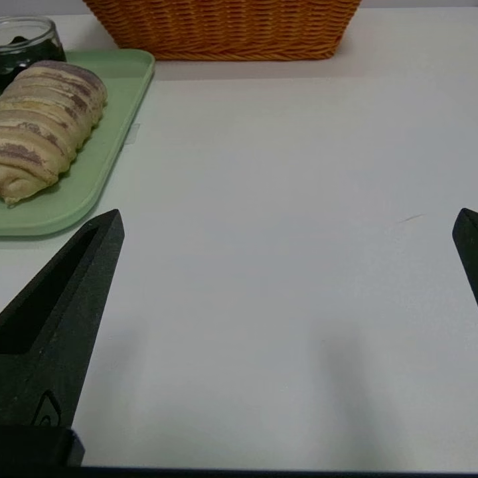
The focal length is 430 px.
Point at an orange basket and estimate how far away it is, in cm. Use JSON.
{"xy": [224, 30], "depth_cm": 41.7}
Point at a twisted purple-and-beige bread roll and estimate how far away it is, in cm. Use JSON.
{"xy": [32, 131], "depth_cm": 28.1}
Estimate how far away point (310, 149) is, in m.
0.331
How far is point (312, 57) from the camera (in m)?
0.440
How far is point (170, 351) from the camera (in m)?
0.208
